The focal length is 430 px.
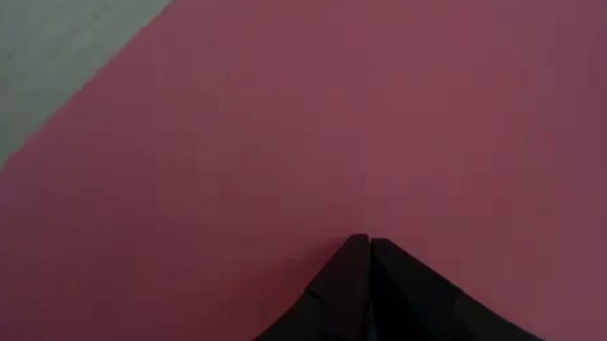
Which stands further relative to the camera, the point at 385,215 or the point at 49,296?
the point at 385,215

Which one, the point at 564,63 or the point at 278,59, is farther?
the point at 564,63

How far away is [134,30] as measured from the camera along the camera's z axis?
95 millimetres

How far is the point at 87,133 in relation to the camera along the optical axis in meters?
0.091

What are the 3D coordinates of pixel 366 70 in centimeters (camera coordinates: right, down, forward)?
(1.7, -2.6, 11.2)

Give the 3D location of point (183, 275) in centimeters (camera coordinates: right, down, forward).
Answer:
(-2.6, 2.3, 9.3)

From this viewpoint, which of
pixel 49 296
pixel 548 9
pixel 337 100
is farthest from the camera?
pixel 548 9

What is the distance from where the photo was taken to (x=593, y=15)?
13.9cm

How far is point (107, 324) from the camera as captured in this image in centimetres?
8.8

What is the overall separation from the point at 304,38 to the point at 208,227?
0.052m

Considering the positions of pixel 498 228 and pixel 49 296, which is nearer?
pixel 49 296

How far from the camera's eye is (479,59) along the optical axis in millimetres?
123

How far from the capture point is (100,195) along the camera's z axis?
91 millimetres

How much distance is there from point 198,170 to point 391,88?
0.178 feet

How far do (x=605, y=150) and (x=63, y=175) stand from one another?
0.507 feet

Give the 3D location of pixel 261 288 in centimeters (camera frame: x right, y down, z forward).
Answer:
(-1.0, 2.7, 9.8)

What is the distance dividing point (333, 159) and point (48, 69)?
0.064 meters

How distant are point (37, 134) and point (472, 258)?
0.355ft

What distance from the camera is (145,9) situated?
0.096 metres

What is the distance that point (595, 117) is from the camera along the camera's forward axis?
134 mm

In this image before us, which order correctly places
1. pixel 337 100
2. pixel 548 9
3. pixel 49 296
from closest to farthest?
1. pixel 49 296
2. pixel 337 100
3. pixel 548 9

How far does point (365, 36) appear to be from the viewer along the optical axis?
113 mm
